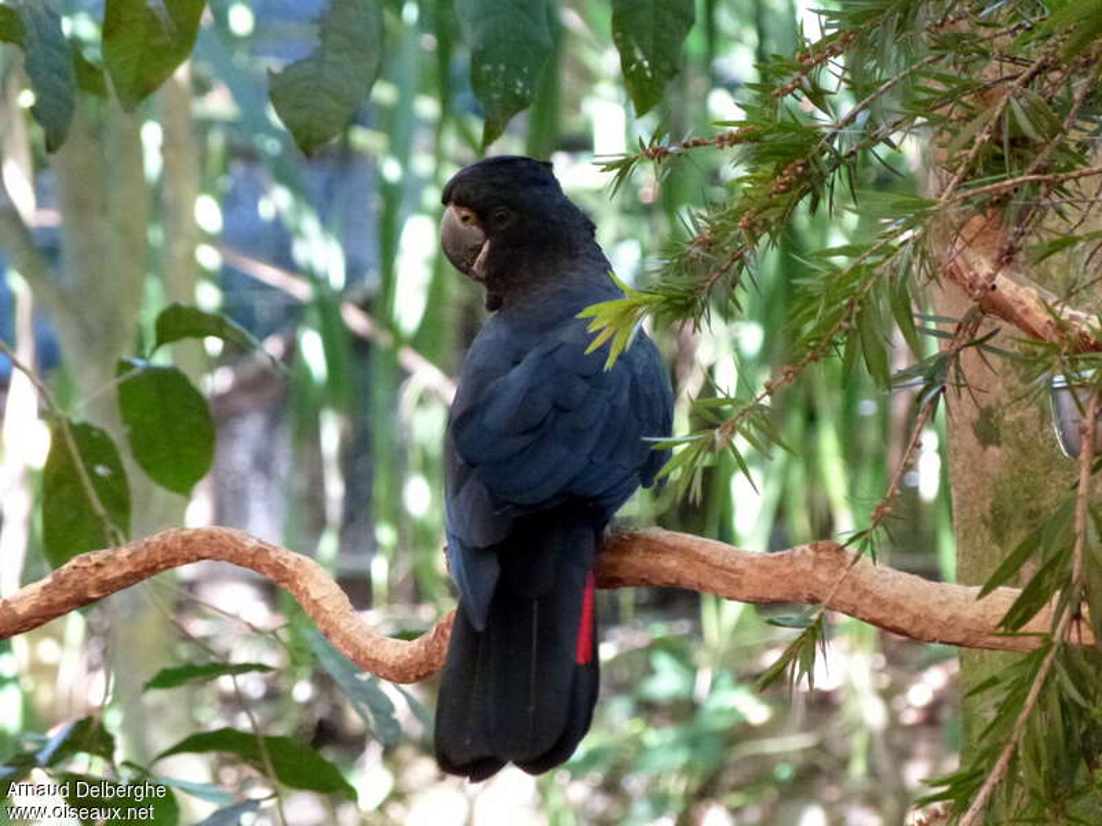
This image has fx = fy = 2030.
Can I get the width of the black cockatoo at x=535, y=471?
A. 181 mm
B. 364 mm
A. 181 mm
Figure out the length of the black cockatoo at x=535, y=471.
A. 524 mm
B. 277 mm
A. 524 mm
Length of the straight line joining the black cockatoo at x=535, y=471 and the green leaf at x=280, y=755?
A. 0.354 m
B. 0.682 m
A. 0.354 m
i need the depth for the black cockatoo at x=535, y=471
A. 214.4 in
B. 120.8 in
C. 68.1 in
C. 68.1 in
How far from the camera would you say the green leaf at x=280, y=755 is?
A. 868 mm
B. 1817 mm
B. 1817 mm
